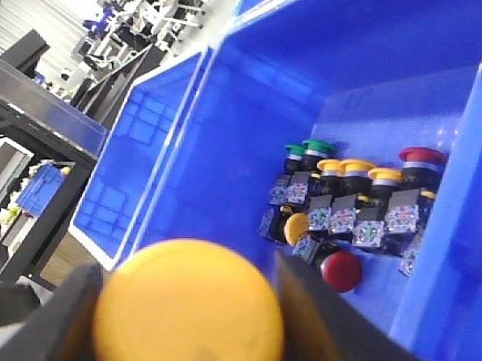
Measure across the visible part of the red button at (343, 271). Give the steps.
True size ≈ 3.6 cm
Opposite edges: (328, 256), (356, 284)
Size in pixels = sqrt((356 - 328)^2 + (284 - 256)^2) = 40 px
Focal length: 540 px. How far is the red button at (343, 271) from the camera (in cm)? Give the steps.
Distance from the camera = focal length * true size / size in pixels = 540 * 3.6 / 40 = 48.6 cm
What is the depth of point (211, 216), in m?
0.641
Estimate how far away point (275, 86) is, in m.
0.672
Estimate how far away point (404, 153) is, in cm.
47.9
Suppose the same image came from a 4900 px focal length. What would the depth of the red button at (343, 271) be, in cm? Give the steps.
Distance from the camera = focal length * true size / size in pixels = 4900 * 3.6 / 40 = 441.0 cm
